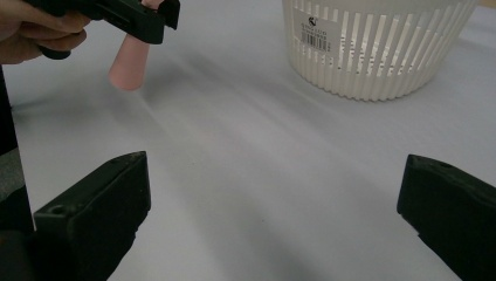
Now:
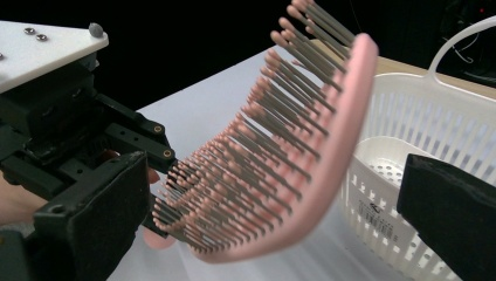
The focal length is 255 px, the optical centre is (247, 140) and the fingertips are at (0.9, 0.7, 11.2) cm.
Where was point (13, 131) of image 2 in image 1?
out of view
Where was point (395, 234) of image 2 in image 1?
[328, 41]
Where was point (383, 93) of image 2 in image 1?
out of view
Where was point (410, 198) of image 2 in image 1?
out of view
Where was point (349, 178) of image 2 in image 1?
[292, 5]
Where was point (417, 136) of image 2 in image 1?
out of view
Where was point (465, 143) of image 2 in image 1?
out of view
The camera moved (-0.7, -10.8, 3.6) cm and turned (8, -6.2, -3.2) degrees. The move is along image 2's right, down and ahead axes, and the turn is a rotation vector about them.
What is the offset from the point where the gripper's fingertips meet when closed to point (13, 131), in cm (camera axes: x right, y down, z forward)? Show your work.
Match in image 1: out of view, so can't triangulate
Estimated depth ≈ 14.5 cm
Right of the camera = (x − centre x) × depth ÷ focal length = (13 − 247) × 14.5 ÷ 255 = -13.3 cm
Down from the camera = (y − centre y) × depth ÷ focal length = (131 − 140) × 14.5 ÷ 255 = -0.5 cm
Offset = (right, down, depth) − fingertips = (-13.3, -0.5, 14.5) − (0.9, 0.7, 11.2) = (-14.2, -1.2, 3.3) cm
If I closed now, would that point be between the fingertips? no
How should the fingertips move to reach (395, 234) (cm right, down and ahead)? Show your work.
Match in image 1: (328, 41)
Lens distortion: small
With the camera's turn undone = (328, 41) rotated by (-8, 6.2, 3.2) degrees = (360, 82)
Parallax in y = 82 − 234 = -152 px
Pixels from centre = 82 − 140 = -58 px
Depth = (focal length × move down − pixels from centre × move ahead) ÷ parallax = (255 × (-10.8) − (-58) × 3.6) ÷ (-152) = (-2754 − (-208.8)) ÷ (-152) = -2545.2 ÷ (-152) = 16.7 cm
Right of the camera = (x − centre x) × depth ÷ focal length = (395 − 247) × 16.7 ÷ 255 = 9.7 cm
Down from the camera = (y − centre y) × depth ÷ focal length = (234 − 140) × 16.7 ÷ 255 = 6.2 cm
Offset = (right, down, depth) − fingertips = (9.7, 6.2, 16.7) − (0.9, 0.7, 11.2) = (8.8, 5.5, 5.5) cm
If I closed now, would that point be between the fingertips? no
